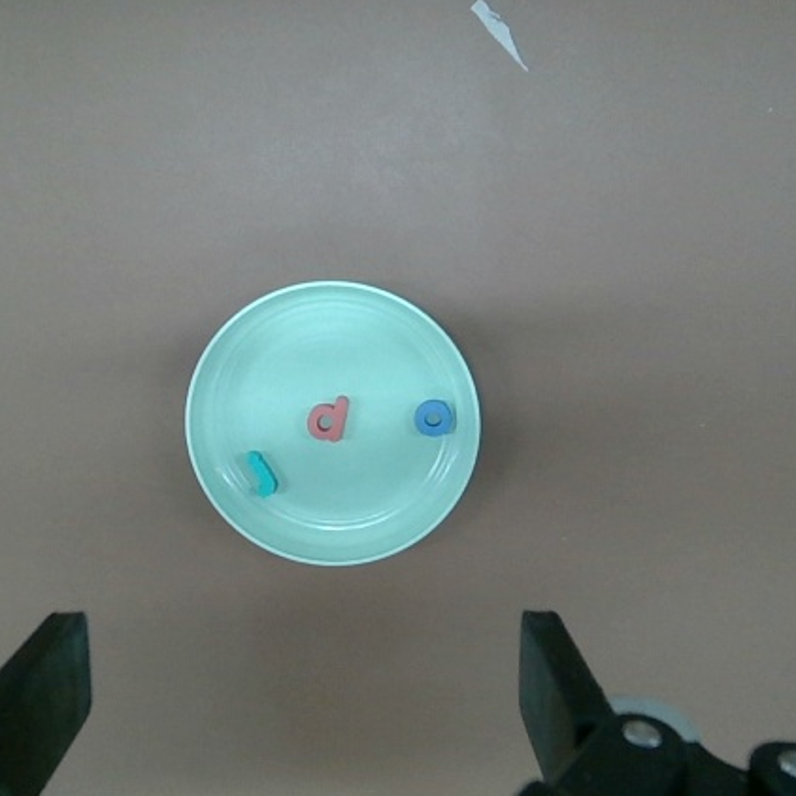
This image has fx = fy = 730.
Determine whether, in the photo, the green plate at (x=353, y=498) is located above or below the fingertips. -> above
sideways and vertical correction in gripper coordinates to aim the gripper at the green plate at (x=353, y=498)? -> 1.0cm right, 7.2cm down
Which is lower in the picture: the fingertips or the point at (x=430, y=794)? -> the point at (x=430, y=794)
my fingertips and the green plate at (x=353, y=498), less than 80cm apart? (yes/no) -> yes
